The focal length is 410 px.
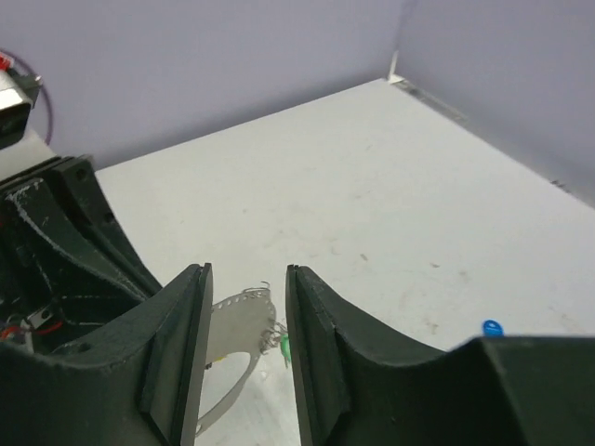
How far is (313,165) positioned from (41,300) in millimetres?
526

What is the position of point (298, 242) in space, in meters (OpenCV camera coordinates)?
(0.000, 0.027, 0.586)

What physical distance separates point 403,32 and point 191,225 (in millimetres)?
644

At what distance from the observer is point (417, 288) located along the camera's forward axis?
1.756ft

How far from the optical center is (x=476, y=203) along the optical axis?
0.650m

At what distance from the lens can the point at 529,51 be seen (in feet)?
2.243

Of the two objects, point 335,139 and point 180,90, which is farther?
point 335,139

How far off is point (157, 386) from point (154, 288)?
0.184 m

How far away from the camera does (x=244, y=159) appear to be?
721mm

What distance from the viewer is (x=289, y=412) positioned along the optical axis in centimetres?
42.0

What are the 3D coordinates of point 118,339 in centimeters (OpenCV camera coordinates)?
(-3.4, 2.2, 7.4)

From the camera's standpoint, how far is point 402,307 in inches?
20.26

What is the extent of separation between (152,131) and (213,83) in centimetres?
14.6

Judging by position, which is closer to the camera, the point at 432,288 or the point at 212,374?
the point at 212,374

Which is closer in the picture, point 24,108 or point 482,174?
point 24,108

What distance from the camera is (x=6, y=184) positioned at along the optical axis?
0.702 ft

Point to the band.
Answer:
(241, 311)

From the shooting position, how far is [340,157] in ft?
2.395

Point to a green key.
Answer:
(286,347)
